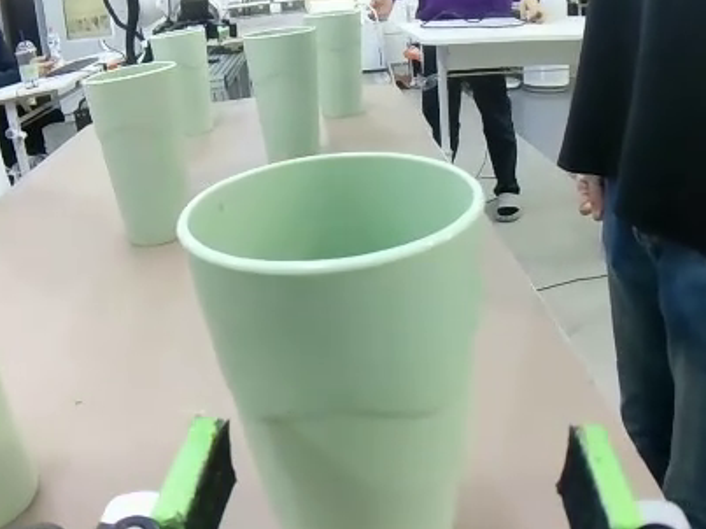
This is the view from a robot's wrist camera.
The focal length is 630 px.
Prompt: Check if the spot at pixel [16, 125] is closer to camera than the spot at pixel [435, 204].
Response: No.

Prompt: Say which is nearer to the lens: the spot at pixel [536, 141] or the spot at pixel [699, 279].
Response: The spot at pixel [699, 279].

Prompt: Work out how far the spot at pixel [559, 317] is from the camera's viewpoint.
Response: 2.01 metres.

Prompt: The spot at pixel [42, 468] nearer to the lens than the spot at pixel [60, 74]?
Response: Yes.

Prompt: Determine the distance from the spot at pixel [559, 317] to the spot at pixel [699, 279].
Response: 1.50 metres.

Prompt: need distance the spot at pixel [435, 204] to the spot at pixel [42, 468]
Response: 0.26 metres.

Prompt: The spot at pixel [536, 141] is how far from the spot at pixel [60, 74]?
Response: 2.95 metres.

